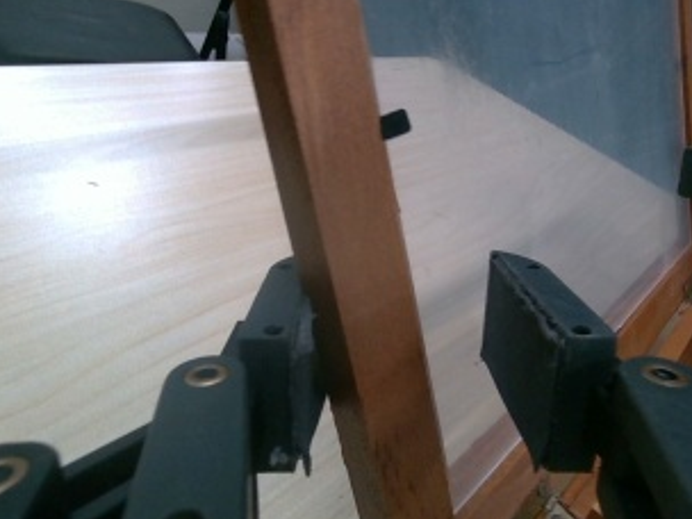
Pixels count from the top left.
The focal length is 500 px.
the spot at column 392, row 272 distance from the spot at column 470, row 351 (cm) = 4.3
the spot at column 588, row 101 farther than the spot at column 470, row 351 by (cm) = 5.1
the spot at column 392, row 272 depth estimate (cm) = 7.6
farther item, the spot at column 670, row 256 vs the spot at column 536, row 46 = spot at column 670, row 256
